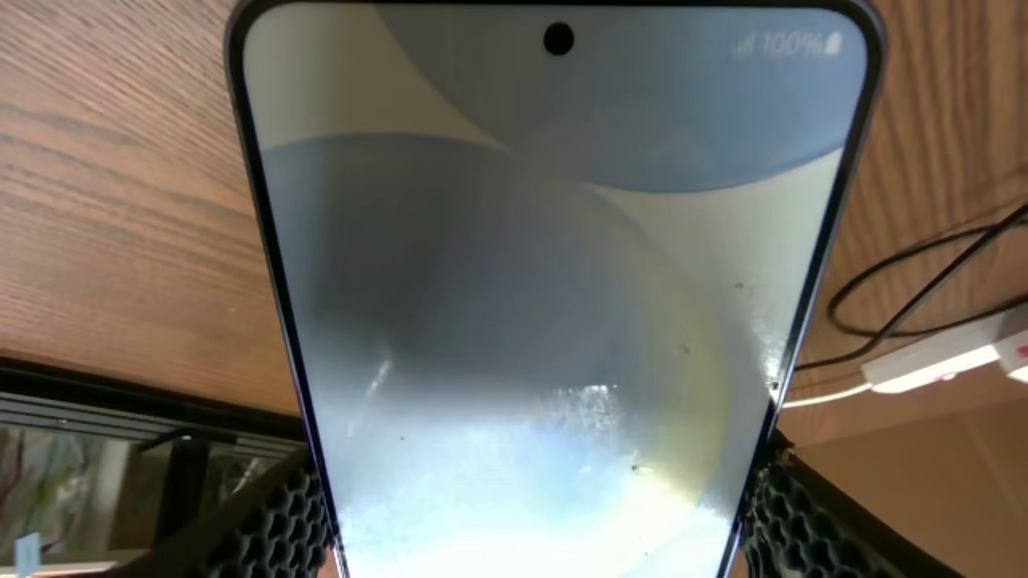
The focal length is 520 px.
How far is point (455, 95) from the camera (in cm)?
6.1
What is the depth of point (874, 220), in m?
0.27
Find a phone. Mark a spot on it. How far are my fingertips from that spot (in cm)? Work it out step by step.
Where the fingertips would meet: pixel (510, 474), depth ~ 9.5 cm
Phone: pixel (551, 174), depth ~ 6.4 cm
Forward = object depth - fingertip depth = 6.4 - 9.5 = -3.1 cm
Right of the fingertips ~ 0.5 cm
Down from the fingertips ~ -4.8 cm
Straight-line distance = sqrt(forward**2 + right**2 + down**2) = sqrt((-3.1)**2 + 0.5**2 + (-4.8)**2) = 5.7 cm
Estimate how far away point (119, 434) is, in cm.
35.7
